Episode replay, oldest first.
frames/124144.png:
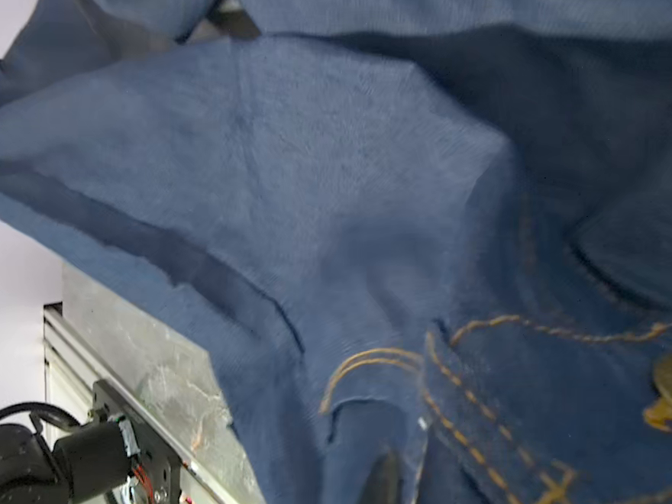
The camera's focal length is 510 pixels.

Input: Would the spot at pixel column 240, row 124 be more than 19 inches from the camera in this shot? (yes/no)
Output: No.
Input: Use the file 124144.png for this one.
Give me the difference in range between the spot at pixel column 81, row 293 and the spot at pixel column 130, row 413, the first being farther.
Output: 4.2 inches.
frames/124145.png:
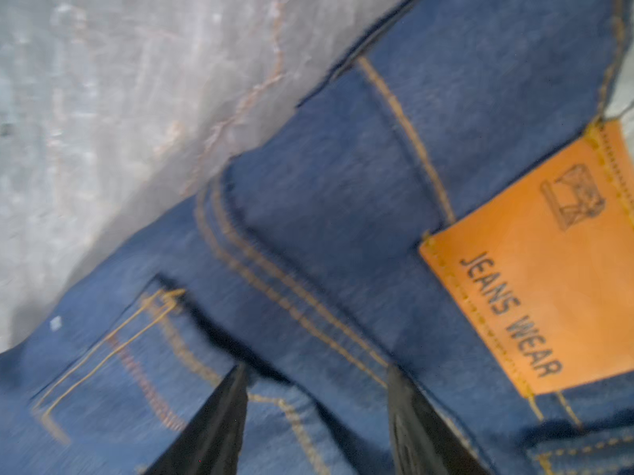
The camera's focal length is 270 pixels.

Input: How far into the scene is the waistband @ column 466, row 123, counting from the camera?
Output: 3.0 inches.
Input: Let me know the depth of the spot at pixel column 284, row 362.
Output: 4.5 inches.
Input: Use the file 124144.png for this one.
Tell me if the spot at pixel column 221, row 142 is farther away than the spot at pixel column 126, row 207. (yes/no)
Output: No.
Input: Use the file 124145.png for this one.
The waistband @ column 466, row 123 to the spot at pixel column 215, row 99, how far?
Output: 3.6 inches.
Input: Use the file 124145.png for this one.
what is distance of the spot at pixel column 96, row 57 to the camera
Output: 4.4 inches.
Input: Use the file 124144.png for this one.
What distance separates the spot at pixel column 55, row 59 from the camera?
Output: 16.8 inches.
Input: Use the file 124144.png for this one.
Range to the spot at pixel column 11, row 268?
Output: 31.0 inches.
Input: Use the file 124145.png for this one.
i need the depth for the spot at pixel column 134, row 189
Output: 5.1 inches.
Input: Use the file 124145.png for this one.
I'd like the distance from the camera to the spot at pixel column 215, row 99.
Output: 4.1 inches.
